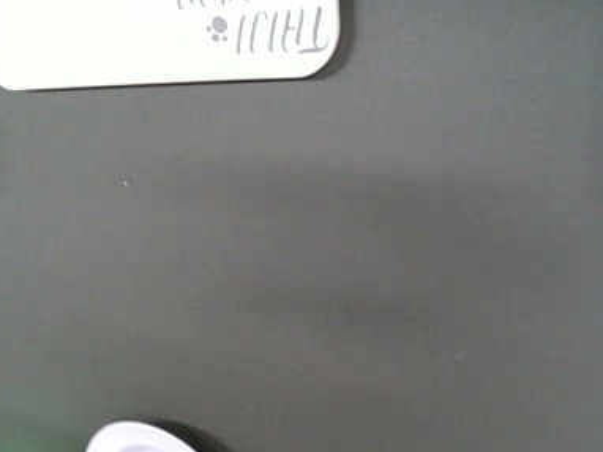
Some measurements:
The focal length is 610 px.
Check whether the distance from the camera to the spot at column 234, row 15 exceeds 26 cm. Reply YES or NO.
YES

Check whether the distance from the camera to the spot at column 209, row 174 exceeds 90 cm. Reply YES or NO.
NO

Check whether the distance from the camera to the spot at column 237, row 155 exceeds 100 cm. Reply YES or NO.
NO

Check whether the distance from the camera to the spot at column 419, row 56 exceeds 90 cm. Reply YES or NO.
NO

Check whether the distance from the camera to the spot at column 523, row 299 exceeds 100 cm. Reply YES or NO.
NO

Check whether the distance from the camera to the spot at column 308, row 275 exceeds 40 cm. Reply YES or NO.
YES

